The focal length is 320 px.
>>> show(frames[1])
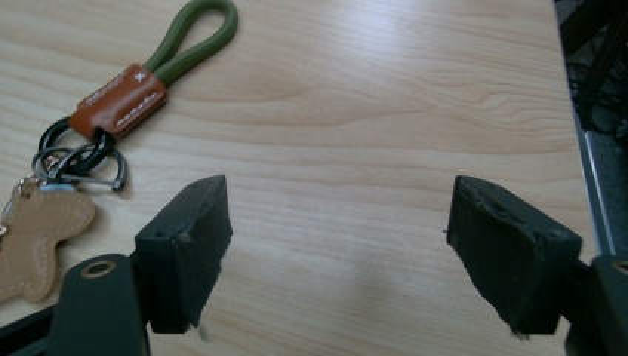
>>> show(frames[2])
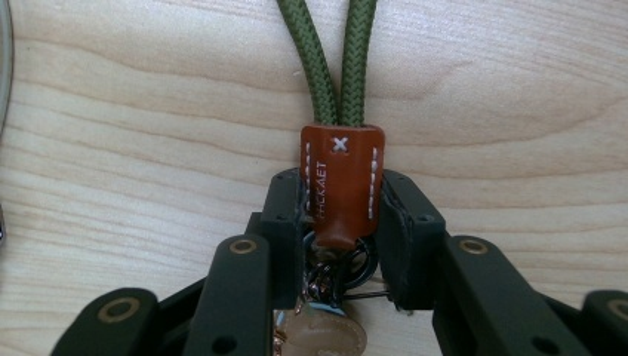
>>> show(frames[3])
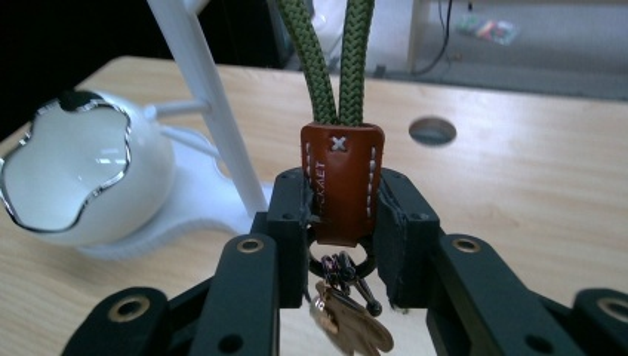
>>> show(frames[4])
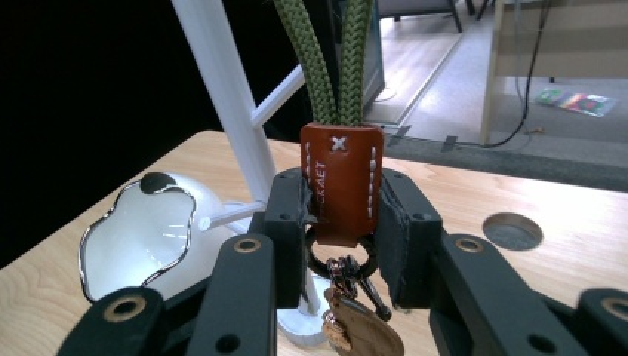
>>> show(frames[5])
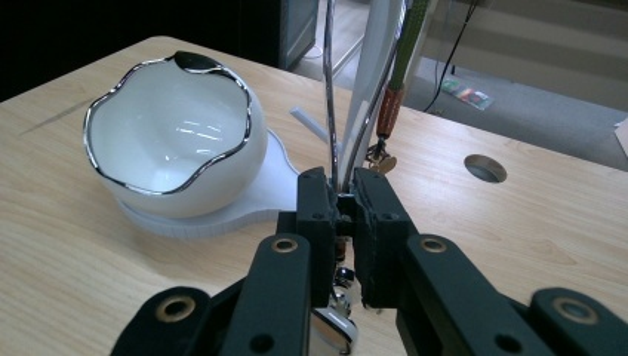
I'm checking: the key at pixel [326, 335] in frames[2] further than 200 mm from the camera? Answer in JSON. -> {"estimate": false}
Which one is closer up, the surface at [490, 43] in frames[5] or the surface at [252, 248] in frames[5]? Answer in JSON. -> {"estimate": "surface at [252, 248] in frames[5]"}
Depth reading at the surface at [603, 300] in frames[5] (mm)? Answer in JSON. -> {"estimate_mm": 269}
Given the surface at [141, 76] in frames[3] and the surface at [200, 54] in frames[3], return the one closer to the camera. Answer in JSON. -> {"estimate": "surface at [200, 54] in frames[3]"}
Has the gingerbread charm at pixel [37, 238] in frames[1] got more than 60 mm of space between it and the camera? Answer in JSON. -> {"estimate": true}
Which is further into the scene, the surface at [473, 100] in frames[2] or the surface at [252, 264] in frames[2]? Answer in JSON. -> {"estimate": "surface at [473, 100] in frames[2]"}
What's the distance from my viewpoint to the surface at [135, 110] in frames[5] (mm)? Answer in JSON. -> {"estimate_mm": 274}
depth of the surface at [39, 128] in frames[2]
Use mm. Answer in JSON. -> {"estimate_mm": 102}
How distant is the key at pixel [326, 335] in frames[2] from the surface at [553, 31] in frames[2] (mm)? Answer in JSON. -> {"estimate_mm": 110}
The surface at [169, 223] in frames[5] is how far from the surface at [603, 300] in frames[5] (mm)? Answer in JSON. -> {"estimate_mm": 367}
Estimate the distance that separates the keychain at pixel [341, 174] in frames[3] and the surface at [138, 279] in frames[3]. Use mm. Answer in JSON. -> {"estimate_mm": 264}
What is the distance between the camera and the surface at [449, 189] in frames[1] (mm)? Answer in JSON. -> {"estimate_mm": 150}
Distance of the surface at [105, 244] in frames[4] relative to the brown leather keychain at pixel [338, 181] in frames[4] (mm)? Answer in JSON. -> {"estimate_mm": 306}
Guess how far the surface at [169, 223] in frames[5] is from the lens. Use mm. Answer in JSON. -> {"estimate_mm": 264}
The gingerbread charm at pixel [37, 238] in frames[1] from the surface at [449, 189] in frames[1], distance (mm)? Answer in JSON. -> {"estimate_mm": 168}
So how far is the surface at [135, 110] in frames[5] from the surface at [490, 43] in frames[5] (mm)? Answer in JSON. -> {"estimate_mm": 1382}
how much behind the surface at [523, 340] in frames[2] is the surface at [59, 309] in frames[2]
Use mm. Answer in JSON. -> {"estimate_mm": 75}
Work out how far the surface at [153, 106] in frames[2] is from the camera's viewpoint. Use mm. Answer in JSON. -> {"estimate_mm": 100}
